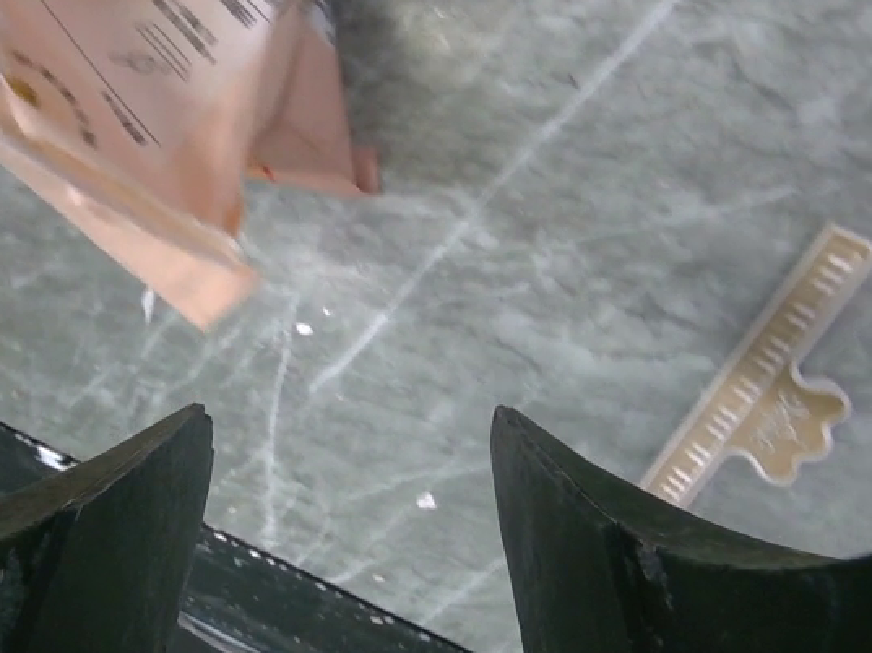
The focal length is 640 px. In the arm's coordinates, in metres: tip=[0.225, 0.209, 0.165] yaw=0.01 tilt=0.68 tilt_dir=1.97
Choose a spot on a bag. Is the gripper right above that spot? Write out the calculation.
Bag: pixel (127, 82)
Spot straight below the gripper: (464, 297)
Offset right in the image ≈ -0.088 m
Offset up in the image ≈ 0.083 m
Image right, in the arm's axes = (cos(yaw), sin(yaw)) = (cos(0.01), sin(0.01)) = (1.000, 0.010)
Image up, in the arm's axes = (-sin(yaw), cos(yaw)) = (-0.010, 1.000)
Move = offset right × image right + offset up × image up = -0.088 × (1.000, 0.010) + 0.083 × (-0.010, 1.000) = (-0.089, 0.082) m
Goal = tip + move = (0.225, 0.209) + (-0.089, 0.082) = (0.136, 0.291) m
Distance to move = √((-0.089)² + 0.082²) = 0.121 m
Lined up (within 0.02 m)? 0.121 ≥ 0.02, so no
